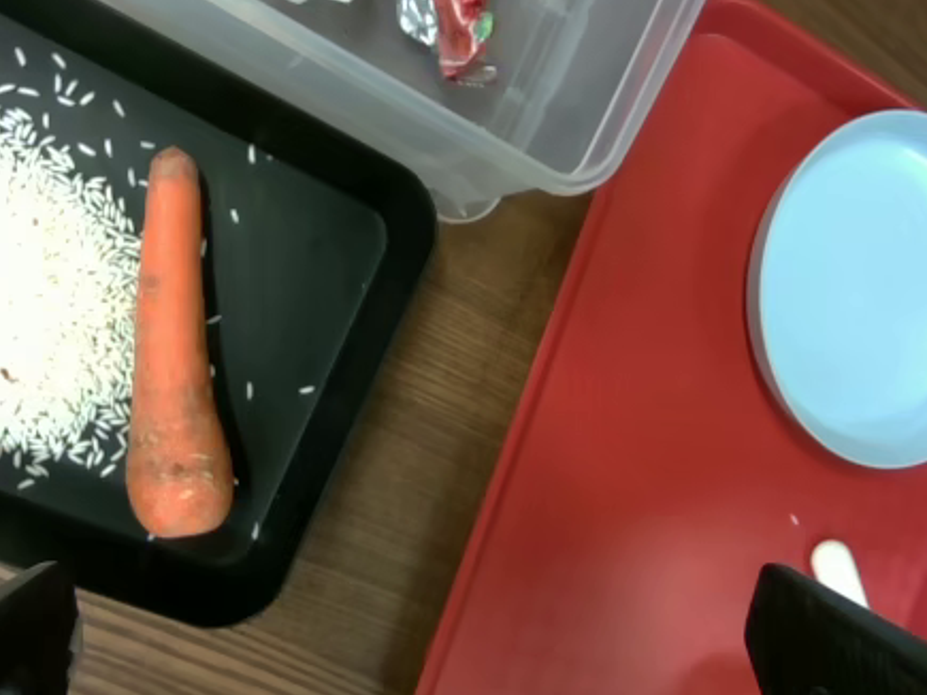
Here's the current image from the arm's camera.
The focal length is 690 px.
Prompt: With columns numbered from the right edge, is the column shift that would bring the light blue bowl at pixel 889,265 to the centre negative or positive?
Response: Positive.

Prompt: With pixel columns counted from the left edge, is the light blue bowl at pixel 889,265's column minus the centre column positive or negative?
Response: Positive.

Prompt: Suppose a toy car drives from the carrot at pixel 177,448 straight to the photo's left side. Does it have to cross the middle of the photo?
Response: No.

